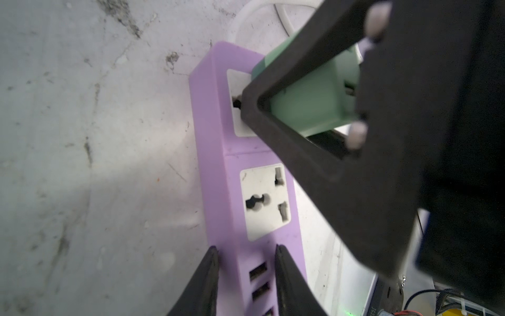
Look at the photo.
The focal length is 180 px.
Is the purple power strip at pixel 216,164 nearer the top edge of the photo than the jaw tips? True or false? True
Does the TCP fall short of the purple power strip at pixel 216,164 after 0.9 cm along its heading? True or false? True
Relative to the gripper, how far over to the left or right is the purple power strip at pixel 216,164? 16 mm to the left
